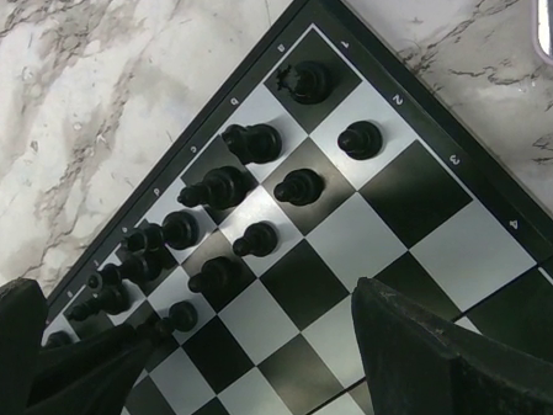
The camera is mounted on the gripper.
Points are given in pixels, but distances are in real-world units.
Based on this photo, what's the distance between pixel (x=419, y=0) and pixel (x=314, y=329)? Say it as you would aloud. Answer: fifteen centimetres
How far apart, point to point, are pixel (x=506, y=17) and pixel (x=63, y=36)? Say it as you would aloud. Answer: twenty-three centimetres
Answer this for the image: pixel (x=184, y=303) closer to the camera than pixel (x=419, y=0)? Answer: no
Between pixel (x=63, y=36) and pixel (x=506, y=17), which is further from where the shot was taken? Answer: pixel (x=63, y=36)
